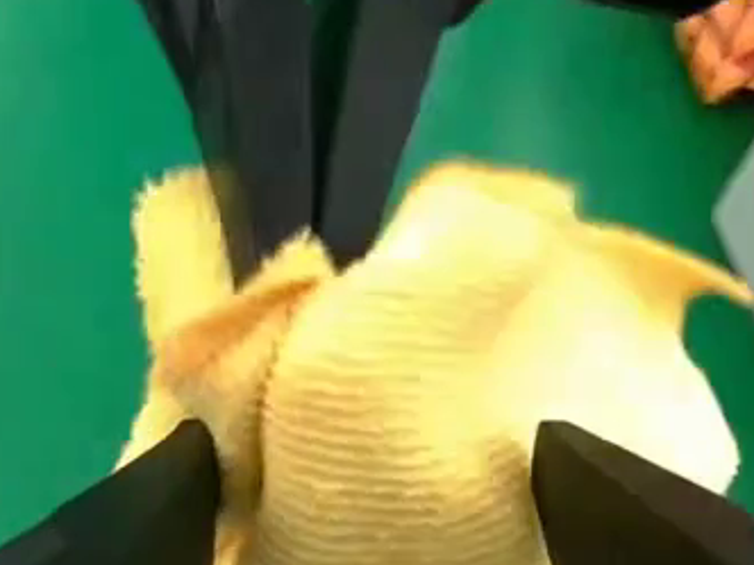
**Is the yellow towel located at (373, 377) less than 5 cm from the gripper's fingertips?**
Yes.

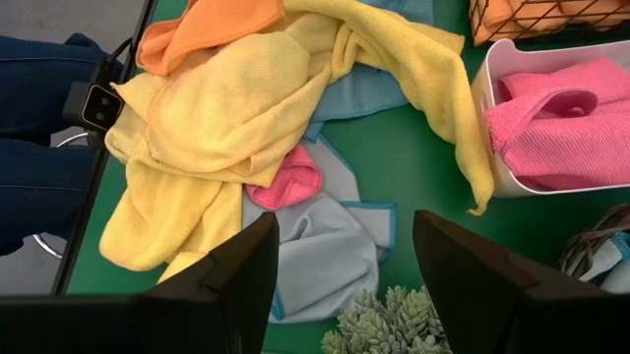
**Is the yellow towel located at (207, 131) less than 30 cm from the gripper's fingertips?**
Yes.

